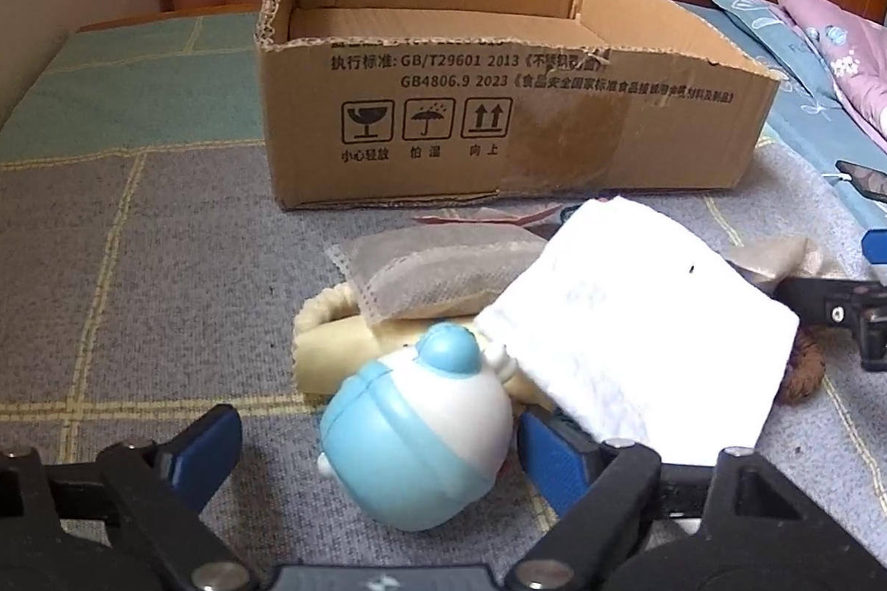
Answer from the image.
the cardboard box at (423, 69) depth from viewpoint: 19.0 cm
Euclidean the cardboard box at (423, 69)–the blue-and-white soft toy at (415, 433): 13.3 cm
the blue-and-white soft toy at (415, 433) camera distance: 11.7 cm
